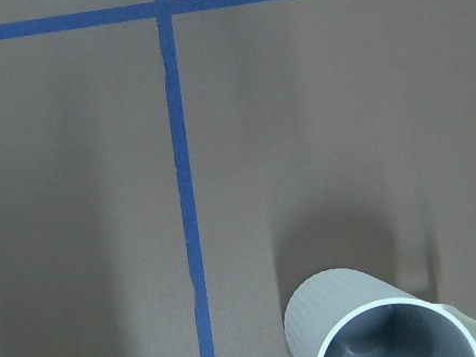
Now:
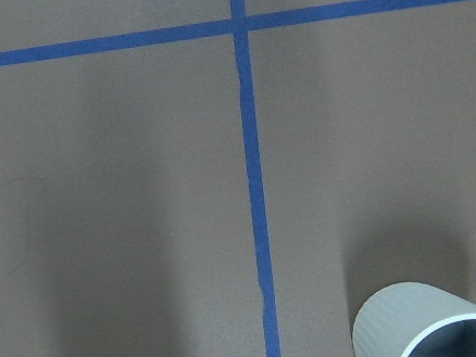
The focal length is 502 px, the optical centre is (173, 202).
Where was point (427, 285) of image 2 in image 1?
[355, 271]
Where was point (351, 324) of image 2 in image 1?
[283, 313]
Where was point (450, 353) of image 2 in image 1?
[379, 338]
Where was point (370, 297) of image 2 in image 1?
[300, 285]
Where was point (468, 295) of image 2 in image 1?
[393, 280]
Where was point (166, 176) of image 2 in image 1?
[91, 167]
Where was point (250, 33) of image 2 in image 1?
[173, 16]
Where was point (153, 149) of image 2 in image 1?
[77, 139]
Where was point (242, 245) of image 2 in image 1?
[172, 237]
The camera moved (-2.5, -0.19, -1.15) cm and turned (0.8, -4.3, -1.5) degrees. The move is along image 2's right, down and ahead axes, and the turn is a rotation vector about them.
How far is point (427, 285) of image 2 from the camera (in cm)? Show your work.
Match in image 1: (355, 271)
Lens distortion: small
With the camera's turn undone = (355, 271) rotated by (-0.8, 4.3, 1.5) degrees = (397, 286)
Shift in x = 397 - 427 = -30 px
Pixels from centre = 397 - 173 = 224 px
Depth = (focal length × move right - pixels from centre × move ahead) / shift = (502 × (-2.5) - 224 × (-1.15)) / (-30) = (-1255 - (-257.6)) / (-30) = -997.4 / (-30) = 33.2 cm
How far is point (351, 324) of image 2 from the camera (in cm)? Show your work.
Match in image 1: (283, 313)
Lens distortion: small
With the camera's turn undone = (283, 313) rotated by (-0.8, 4.3, 1.5) degrees = (321, 326)
Shift in x = 321 - 351 = -30 px
Pixels from centre = 321 - 173 = 148 px
Depth = (focal length × move right - pixels from centre × move ahead) / shift = (502 × (-2.5) - 148 × (-1.15)) / (-30) = (-1255 - (-170.2)) / (-30) = -1084.8 / (-30) = 36.2 cm
